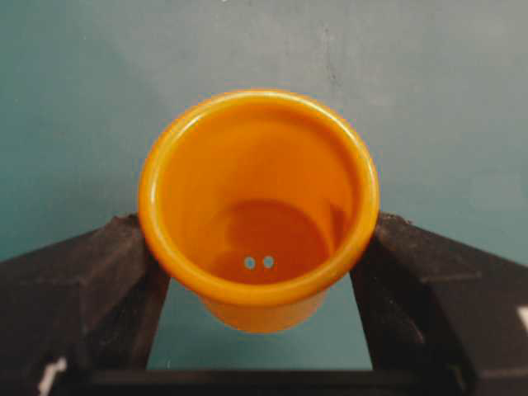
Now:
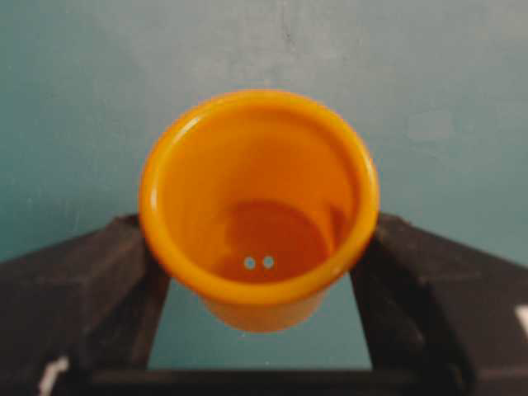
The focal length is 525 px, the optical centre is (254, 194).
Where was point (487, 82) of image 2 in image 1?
out of view
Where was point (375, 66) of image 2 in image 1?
[433, 117]
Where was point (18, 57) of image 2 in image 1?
[29, 86]
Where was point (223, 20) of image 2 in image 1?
[261, 55]
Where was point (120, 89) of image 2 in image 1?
[141, 130]
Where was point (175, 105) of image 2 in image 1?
hidden
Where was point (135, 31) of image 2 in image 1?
[162, 63]
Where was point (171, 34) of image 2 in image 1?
[202, 68]
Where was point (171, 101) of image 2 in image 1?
hidden
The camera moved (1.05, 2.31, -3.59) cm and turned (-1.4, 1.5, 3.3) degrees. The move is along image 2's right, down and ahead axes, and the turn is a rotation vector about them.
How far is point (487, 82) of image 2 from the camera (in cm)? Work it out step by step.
Match in image 1: out of view, so can't triangulate
Estimated depth: about 29.0 cm
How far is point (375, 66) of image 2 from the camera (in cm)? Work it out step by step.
Match in image 1: (433, 117)
Lens distortion: small
Without the rotation = (433, 117) rotated by (1.4, -1.5, -3.3) degrees = (413, 95)
Shift in x = 413 - 375 = 38 px
Pixels from centre = 413 - 254 = 159 px
Depth = (focal length * move right - pixels from centre * move ahead) / shift = (525 * 1.05 - 159 * (-3.59)) / 38 = (551.25 - (-570.81)) / 38 = 1122.06 / 38 = 29.5 cm
